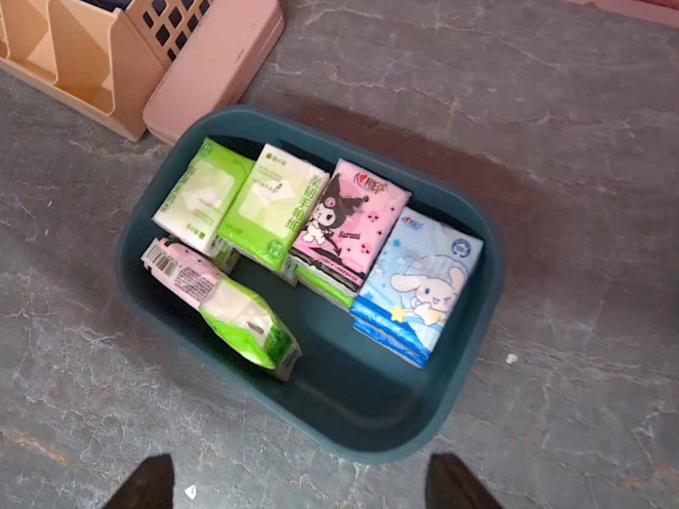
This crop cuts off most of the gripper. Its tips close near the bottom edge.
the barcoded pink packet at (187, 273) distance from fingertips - 21cm
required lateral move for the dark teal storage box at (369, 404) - right
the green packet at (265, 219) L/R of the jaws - left
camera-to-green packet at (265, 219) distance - 29cm
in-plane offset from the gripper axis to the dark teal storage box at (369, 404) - right: 5cm; down: 13cm
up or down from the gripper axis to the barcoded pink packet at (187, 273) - down
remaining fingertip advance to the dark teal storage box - 15cm
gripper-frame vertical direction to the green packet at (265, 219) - down
